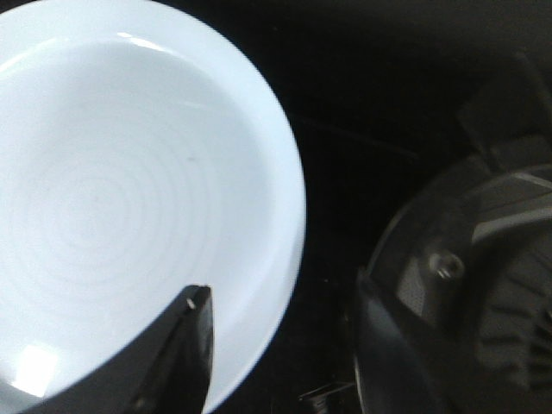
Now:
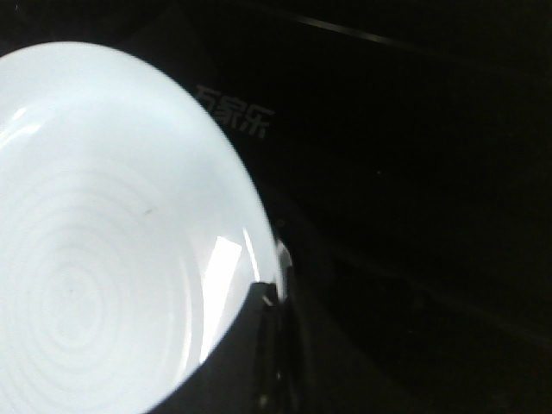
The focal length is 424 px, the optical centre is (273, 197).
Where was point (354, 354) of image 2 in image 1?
on the gripper
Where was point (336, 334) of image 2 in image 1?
on the gripper
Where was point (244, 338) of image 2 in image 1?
on the gripper
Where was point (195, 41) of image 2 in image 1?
out of view
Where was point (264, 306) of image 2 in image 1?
on the gripper
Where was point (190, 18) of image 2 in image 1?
out of view
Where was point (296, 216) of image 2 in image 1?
out of view
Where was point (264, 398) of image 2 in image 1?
on the gripper
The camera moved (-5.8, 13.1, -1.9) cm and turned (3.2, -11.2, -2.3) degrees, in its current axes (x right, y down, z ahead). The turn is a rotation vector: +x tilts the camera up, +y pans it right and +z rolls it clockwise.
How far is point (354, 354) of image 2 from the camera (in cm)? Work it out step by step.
Match in image 1: it moves with the camera, so can't triangulate
Depth by eye ≈ 7.7 cm
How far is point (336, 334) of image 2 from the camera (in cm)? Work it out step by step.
Match in image 1: it moves with the camera, so can't triangulate
Depth by eye ≈ 8.5 cm
